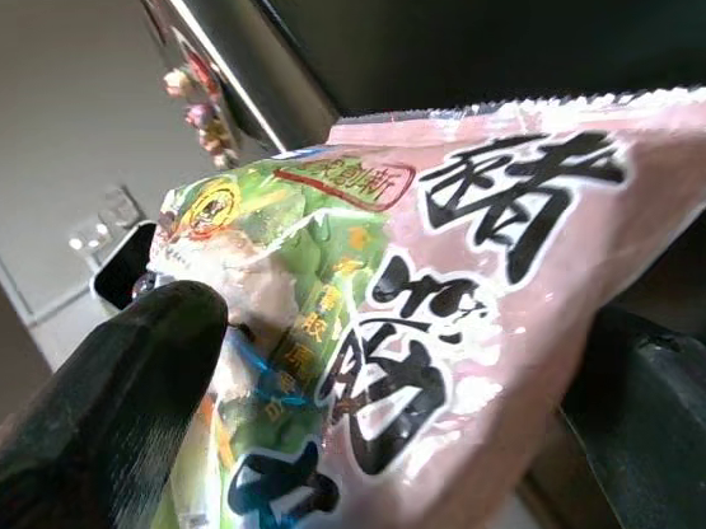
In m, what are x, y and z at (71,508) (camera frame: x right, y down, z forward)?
(-0.032, 0.027, 0.057)

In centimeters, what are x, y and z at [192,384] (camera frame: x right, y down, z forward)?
(-3.0, 2.2, 9.4)

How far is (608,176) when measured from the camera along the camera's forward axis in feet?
0.237

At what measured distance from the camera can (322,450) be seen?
0.264 feet

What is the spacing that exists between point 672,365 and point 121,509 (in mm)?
76

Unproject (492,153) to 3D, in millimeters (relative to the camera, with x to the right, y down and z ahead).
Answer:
(26, -21, 97)

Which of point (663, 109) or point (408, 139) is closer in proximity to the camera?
point (663, 109)

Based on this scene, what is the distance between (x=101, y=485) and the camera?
6.1 cm

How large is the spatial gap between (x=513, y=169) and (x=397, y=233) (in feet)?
0.075

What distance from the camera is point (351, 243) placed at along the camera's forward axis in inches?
4.06

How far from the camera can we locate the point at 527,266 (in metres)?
0.073

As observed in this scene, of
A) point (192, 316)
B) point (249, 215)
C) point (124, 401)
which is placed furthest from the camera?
point (249, 215)

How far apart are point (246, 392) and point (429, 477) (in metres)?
0.048

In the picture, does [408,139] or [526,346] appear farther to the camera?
[408,139]

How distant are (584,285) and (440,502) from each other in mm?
35

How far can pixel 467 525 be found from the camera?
0.224 feet

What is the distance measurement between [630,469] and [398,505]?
0.119ft

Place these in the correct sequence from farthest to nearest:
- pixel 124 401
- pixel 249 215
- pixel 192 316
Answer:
1. pixel 249 215
2. pixel 192 316
3. pixel 124 401

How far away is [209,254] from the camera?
127mm

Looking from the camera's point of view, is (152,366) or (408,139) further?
(408,139)

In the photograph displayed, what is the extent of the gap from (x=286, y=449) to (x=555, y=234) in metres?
0.055

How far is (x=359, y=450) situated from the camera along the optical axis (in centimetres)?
7.4

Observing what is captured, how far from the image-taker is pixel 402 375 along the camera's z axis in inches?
2.99
